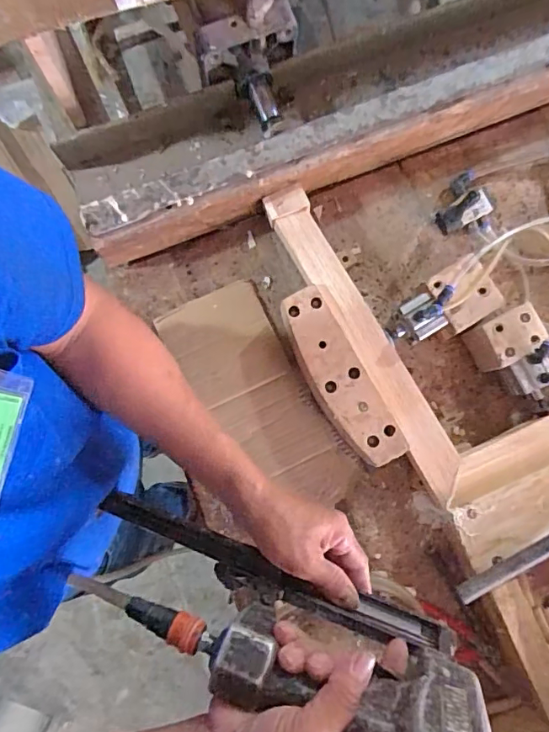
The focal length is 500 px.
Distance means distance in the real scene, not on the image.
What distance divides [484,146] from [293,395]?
470mm

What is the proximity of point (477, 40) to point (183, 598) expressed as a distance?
1431 millimetres

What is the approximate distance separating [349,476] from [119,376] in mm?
387

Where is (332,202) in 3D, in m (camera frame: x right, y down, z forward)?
(0.085, -0.241, 0.728)

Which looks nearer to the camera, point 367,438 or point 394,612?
point 394,612

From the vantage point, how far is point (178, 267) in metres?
0.713

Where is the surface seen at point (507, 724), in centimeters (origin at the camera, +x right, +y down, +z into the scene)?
(30.4, 46.8, 64.6)

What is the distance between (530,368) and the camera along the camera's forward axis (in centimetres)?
64.9

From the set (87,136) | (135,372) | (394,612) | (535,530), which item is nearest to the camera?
(135,372)

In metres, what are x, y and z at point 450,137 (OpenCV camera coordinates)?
(0.260, -0.338, 0.731)

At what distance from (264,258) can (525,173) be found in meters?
0.413

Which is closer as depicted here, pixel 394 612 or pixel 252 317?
pixel 394 612

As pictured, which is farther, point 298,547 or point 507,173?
point 507,173

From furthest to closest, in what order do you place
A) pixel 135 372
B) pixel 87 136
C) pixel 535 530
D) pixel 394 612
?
1. pixel 87 136
2. pixel 535 530
3. pixel 394 612
4. pixel 135 372

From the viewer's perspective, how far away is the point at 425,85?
658mm

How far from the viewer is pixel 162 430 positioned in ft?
1.402

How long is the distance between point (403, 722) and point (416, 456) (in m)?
0.341

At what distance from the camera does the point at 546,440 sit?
0.655m

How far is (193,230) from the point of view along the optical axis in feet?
2.228

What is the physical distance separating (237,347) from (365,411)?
0.197 metres

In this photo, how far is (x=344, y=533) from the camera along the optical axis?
46.1 cm

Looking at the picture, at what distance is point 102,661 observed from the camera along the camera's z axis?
133.7cm

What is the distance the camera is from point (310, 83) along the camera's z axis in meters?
0.732
